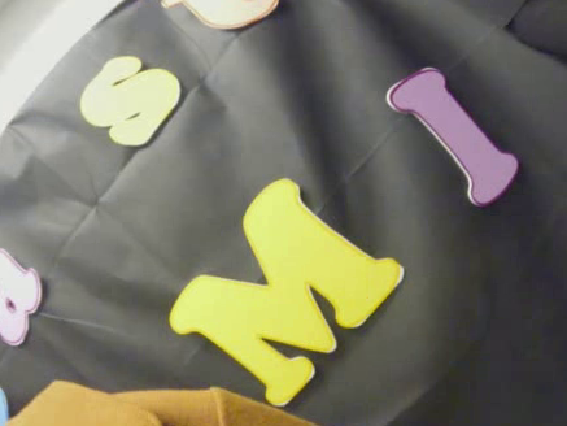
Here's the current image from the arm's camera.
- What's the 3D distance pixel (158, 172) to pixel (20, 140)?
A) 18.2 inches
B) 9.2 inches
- A
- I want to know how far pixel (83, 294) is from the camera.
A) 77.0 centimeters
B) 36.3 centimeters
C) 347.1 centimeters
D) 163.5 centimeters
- A
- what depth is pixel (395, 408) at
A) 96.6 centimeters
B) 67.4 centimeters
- B
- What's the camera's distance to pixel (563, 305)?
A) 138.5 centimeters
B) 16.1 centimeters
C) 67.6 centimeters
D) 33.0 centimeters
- C
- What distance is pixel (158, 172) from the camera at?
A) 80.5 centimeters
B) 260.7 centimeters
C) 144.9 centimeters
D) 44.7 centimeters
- A
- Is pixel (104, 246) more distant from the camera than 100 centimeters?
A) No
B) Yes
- A
